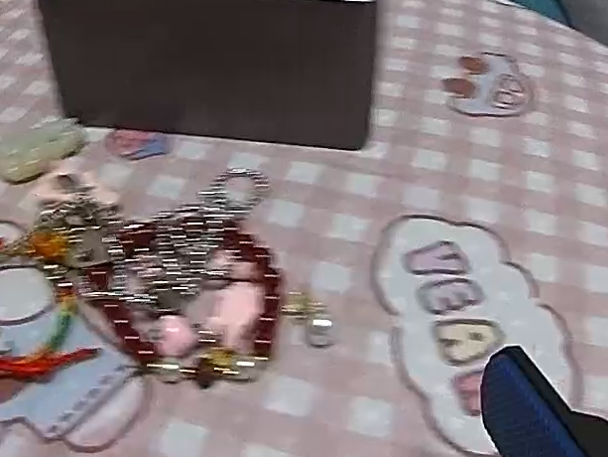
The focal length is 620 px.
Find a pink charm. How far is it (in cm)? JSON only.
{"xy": [236, 315], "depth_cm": 18.8}
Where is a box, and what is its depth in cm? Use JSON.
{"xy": [231, 28], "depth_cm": 22.6}
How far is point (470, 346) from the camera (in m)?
0.178
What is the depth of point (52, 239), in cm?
21.3
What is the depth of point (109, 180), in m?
0.246
